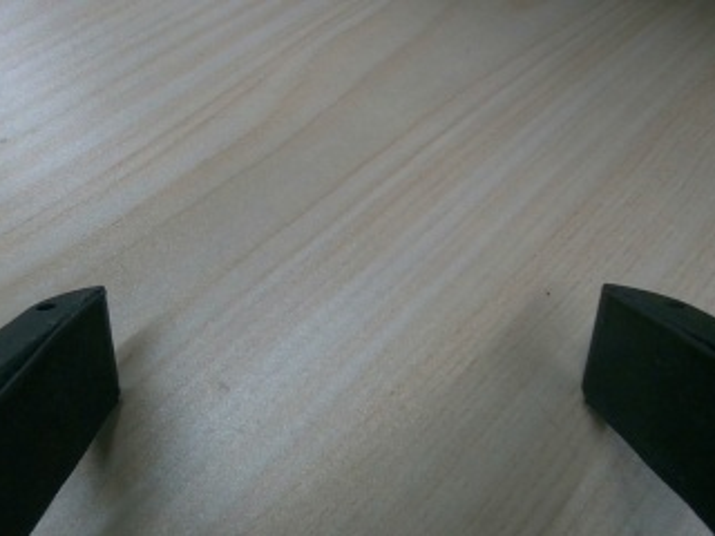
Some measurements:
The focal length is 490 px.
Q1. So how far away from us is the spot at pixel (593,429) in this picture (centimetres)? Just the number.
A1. 12.6

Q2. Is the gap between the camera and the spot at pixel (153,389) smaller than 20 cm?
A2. yes

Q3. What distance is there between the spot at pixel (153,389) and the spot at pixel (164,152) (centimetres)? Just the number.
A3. 7.5

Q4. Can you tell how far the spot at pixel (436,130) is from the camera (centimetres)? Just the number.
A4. 16.4

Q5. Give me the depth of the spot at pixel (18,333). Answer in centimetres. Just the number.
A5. 6.7

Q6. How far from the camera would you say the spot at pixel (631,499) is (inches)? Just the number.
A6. 4.7

